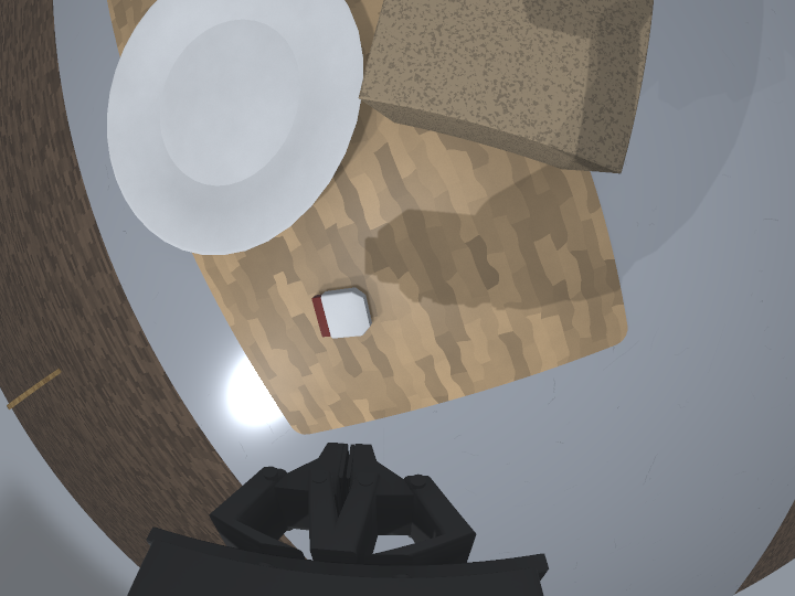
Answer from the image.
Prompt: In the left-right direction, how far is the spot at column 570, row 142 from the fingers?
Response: My estimate is 7.8 cm right.

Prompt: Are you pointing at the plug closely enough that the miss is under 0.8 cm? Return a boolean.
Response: false

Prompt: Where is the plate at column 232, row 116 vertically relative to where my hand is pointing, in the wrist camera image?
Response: Looks like 13.3 cm up.

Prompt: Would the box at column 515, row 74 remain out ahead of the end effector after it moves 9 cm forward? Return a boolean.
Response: false

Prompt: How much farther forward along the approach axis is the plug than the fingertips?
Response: I'd say 12.6 cm.

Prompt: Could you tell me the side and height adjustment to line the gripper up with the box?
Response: About 5.8 cm right and 13.1 cm up.

